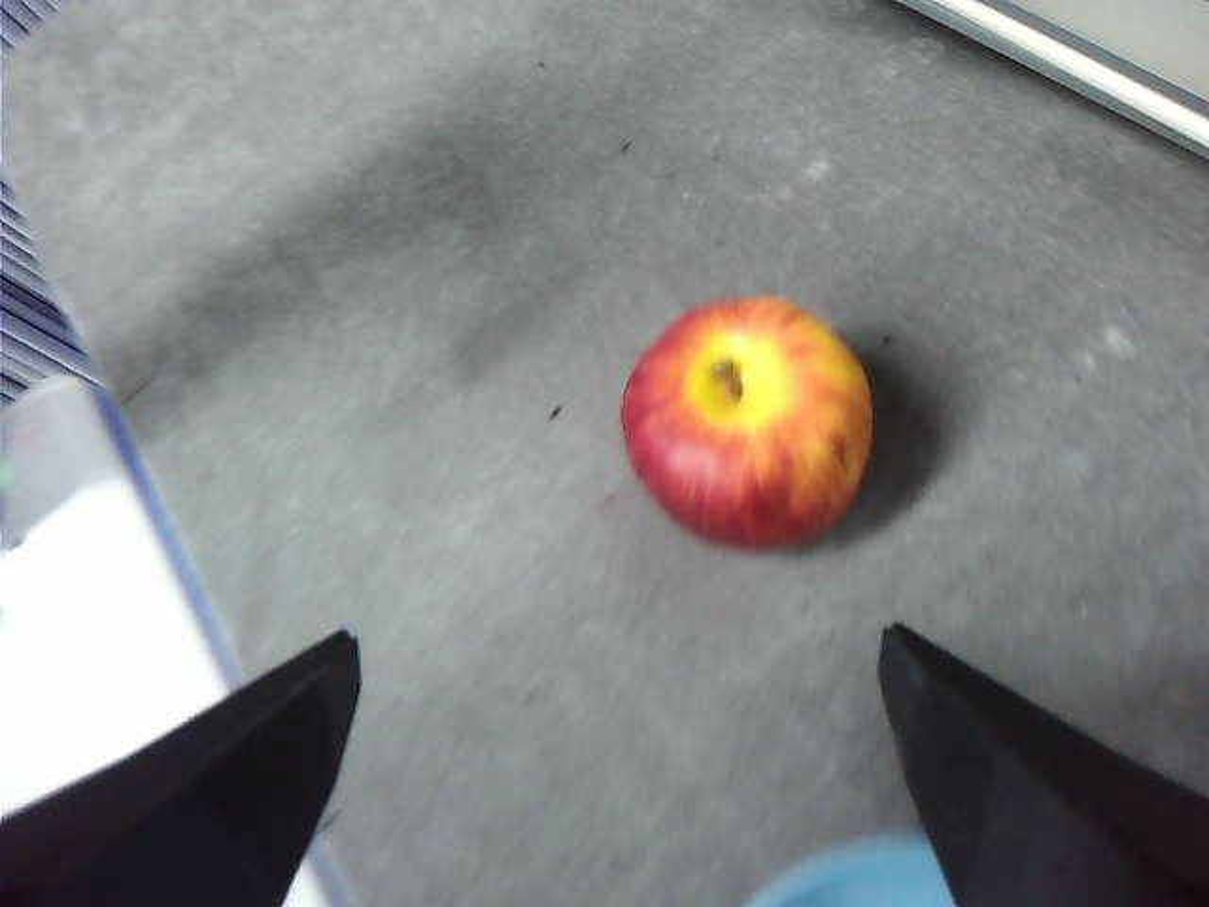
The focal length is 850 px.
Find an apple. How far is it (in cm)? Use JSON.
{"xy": [745, 405], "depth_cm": 23.2}
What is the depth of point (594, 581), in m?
0.290
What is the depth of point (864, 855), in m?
0.234
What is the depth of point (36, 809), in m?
0.077
